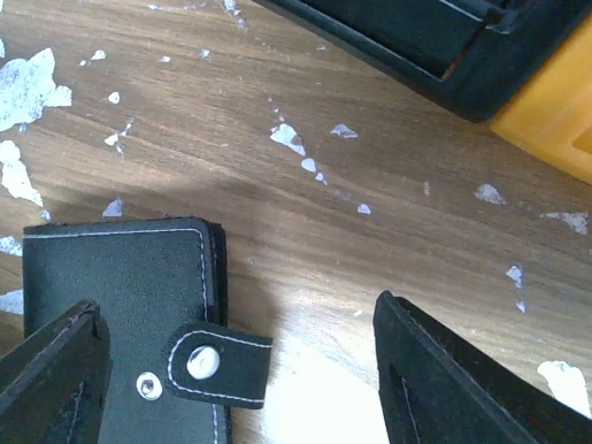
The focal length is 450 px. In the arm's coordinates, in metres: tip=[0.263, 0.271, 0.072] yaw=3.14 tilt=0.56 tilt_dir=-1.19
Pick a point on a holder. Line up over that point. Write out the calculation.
Holder: at (117, 277)
Going straight down, the gripper lands at: (283, 274)
Gap right in the image ≈ -0.050 m
Gap up in the image ≈ 0.002 m
Image right, in the arm's axes = (cos(yaw), sin(yaw)) = (cos(3.14), sin(3.14)) = (-1.000, 0.002)
Image up, in the arm's axes = (-sin(yaw), cos(yaw)) = (-0.002, -1.000)
Move = gap right * image right + gap up * image up = -0.050 * (-1.000, 0.002) + 0.002 * (-0.002, -1.000) = (0.050, -0.002) m
New position = tip + move = (0.263, 0.271) + (0.050, -0.002) = (0.313, 0.269) m
Length of the move = sqrt(0.050^2 + (-0.002)^2) = 0.050 m
Lined up already (within 0.02 m)? 0.050 >= 0.02, so no
